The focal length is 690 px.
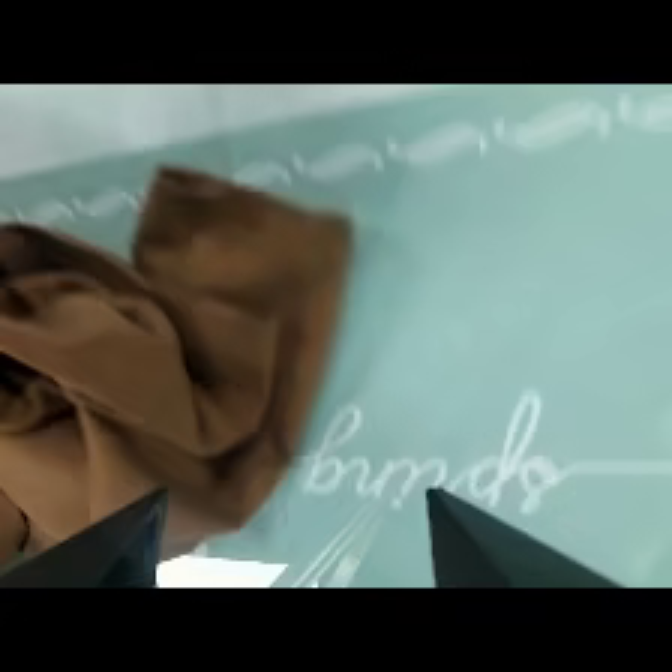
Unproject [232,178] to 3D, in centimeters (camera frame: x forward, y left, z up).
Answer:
(26.6, 2.3, 7.5)

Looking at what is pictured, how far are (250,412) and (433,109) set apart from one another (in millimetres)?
135

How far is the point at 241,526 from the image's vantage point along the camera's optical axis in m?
0.287

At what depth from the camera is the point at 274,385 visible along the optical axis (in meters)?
0.283

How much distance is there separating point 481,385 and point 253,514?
110mm

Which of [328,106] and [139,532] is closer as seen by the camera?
[139,532]

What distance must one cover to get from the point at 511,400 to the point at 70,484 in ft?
0.605

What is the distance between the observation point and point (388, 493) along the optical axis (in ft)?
0.902

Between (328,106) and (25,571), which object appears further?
(328,106)

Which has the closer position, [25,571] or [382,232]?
[25,571]

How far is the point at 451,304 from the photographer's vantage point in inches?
9.62

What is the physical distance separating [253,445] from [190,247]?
0.086 m

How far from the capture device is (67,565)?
0.140m

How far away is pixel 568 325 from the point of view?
0.229m

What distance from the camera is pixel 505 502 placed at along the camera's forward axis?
0.834 feet

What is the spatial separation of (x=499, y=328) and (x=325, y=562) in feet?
0.421

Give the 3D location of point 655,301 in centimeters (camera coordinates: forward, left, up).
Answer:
(21.5, -11.3, 2.2)

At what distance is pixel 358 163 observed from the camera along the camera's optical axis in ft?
0.801

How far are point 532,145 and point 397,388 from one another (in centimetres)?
9.6

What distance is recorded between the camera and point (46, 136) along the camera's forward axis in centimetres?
30.0

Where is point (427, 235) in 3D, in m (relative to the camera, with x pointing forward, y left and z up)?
(0.242, -0.048, 0.049)
